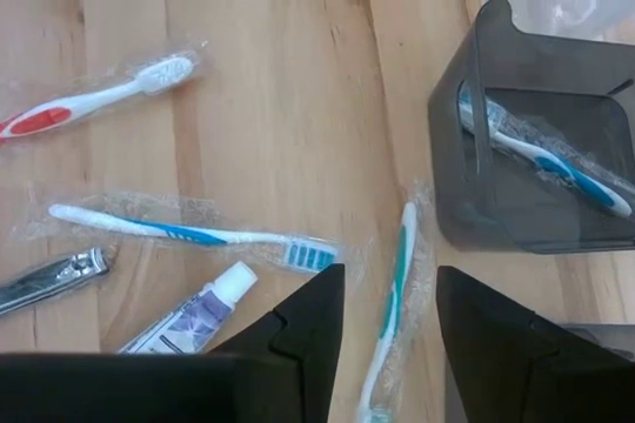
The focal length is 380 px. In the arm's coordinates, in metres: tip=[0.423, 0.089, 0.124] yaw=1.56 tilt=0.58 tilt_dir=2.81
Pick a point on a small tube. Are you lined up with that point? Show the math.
Small tube: at (196, 317)
Where the gripper would land: (336, 284)
Offset right in the image ≈ -0.077 m
Offset up in the image ≈ -0.019 m
Image right, in the arm's axes = (cos(yaw), sin(yaw)) = (cos(1.56), sin(1.56)) = (0.011, 1.000)
Image up, in the arm's axes = (-sin(yaw), cos(yaw)) = (-1.000, 0.011)
Move = offset right * image right + offset up * image up = -0.077 * (0.011, 1.000) + (-0.019) * (-1.000, 0.011) = (0.018, -0.077) m
Goal = tip + move = (0.423, 0.089) + (0.018, -0.077) = (0.441, 0.012) m
Length of the move = sqrt(0.018^2 + (-0.077)^2) = 0.079 m
Lined up (within 0.02 m)? 0.079 >= 0.02, so no
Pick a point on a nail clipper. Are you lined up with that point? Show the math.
Nail clipper: at (48, 280)
Where the gripper would land: (336, 284)
Offset right in the image ≈ -0.153 m
Offset up in the image ≈ 0.001 m
Image right, in the arm's axes = (cos(yaw), sin(yaw)) = (cos(1.56), sin(1.56)) = (0.011, 1.000)
Image up, in the arm's axes = (-sin(yaw), cos(yaw)) = (-1.000, 0.011)
Move = offset right * image right + offset up * image up = -0.153 * (0.011, 1.000) + 0.001 * (-1.000, 0.011) = (-0.003, -0.153) m
Goal = tip + move = (0.423, 0.089) + (-0.003, -0.153) = (0.420, -0.064) m
Length of the move = sqrt((-0.003)^2 + (-0.153)^2) = 0.153 m
Lined up (within 0.02 m)? 0.153 >= 0.02, so no
